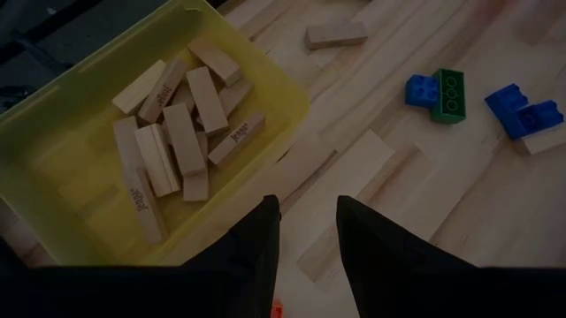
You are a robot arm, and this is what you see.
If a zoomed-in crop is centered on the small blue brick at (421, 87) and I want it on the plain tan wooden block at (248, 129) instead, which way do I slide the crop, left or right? left
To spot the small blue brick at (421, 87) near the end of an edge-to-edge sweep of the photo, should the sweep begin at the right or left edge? left
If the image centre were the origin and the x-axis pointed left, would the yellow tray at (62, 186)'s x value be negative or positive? positive
